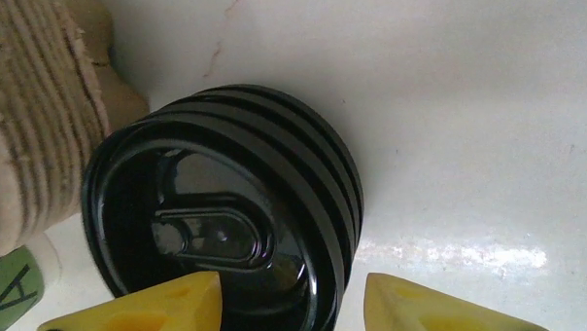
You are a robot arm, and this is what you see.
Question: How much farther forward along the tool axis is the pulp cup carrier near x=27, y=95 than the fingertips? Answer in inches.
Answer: around 1.5 inches

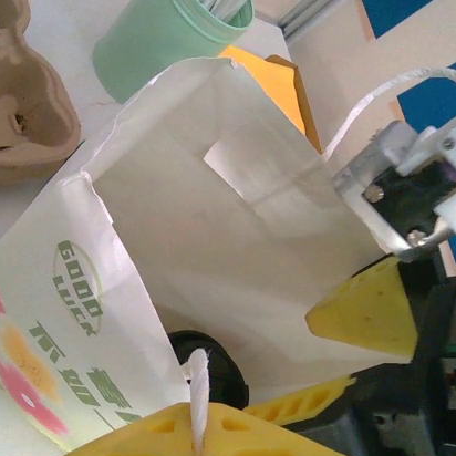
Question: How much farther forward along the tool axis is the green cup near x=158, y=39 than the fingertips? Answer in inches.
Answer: around 16.4 inches

